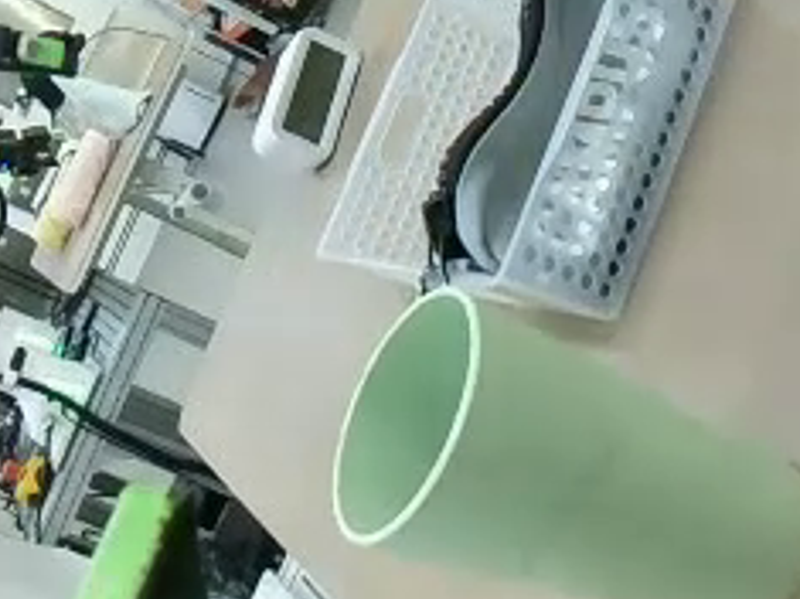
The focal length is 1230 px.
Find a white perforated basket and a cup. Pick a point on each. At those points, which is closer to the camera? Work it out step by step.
White perforated basket: pixel (577, 246), depth ≈ 59.7 cm
Cup: pixel (502, 454), depth ≈ 35.6 cm
Compare the depths: 35.6 < 59.7
Closer to the camera: cup
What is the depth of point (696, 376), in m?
0.527
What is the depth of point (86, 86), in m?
2.416
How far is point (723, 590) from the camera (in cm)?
40.2
